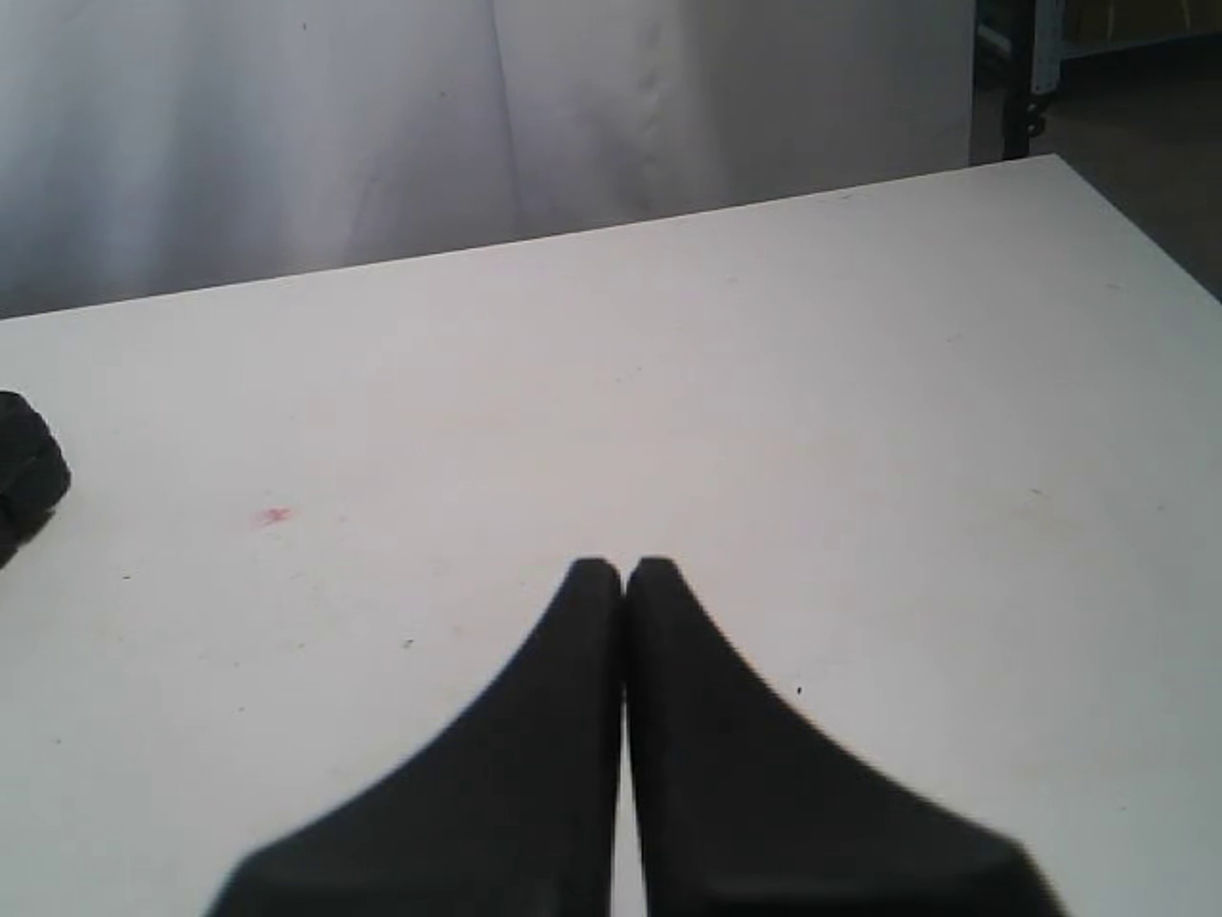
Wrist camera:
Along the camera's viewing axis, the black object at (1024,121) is 96.4 cm out.
